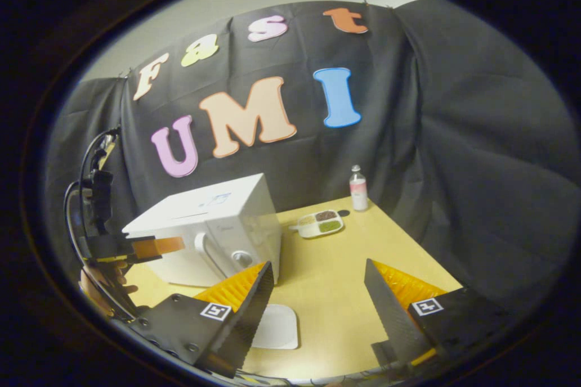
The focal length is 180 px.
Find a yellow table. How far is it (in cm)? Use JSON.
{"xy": [343, 280], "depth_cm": 37.4}
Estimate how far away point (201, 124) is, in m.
0.60
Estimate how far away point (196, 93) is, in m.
0.53
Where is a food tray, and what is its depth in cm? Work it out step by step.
Location: (320, 223)
Opposite edges: (296, 230), (342, 218)
Size in pixels = sqrt((342 - 296)^2 + (230 - 218)^2) = 48 px
Actual size: about 17.0 cm
Depth = focal length * actual size / size in pixels = 180 * 17.0 / 48 = 63.8 cm
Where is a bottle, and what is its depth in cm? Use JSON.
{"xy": [357, 188], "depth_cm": 62.0}
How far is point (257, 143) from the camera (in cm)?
66.4
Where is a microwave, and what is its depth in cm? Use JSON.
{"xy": [208, 230], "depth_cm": 30.1}
